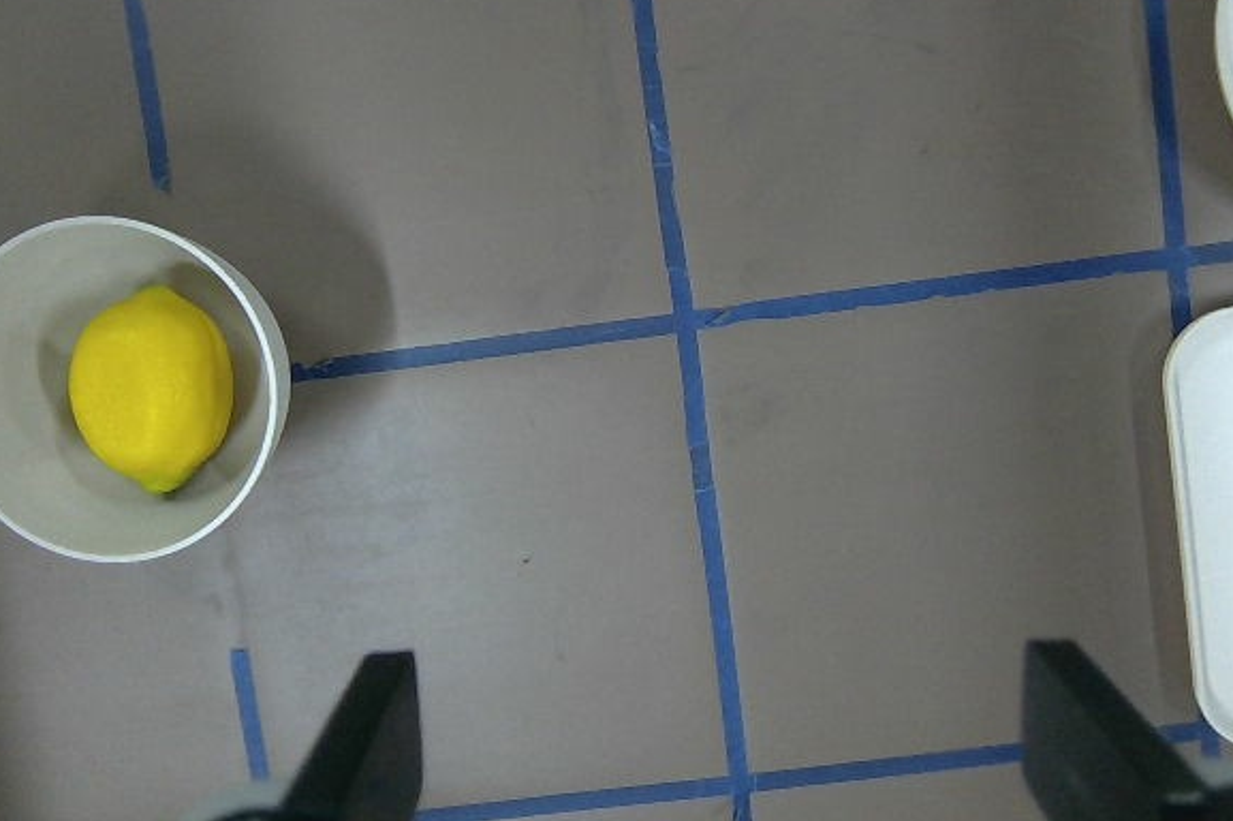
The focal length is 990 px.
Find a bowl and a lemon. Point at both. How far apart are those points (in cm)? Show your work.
Bowl: at (22, 308), depth ≈ 45.1 cm
Lemon: at (150, 379), depth ≈ 43.5 cm
Gap across the image ≈ 7.4 cm
Depth gap = 45.1 - 43.5 = 1.6 cm
Total distance = √(gap across the image² + depth gap²) = √(7.4² + 1.6²) = 7.6 cm
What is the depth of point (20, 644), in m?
0.510
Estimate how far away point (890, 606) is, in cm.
49.5
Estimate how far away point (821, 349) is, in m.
0.484
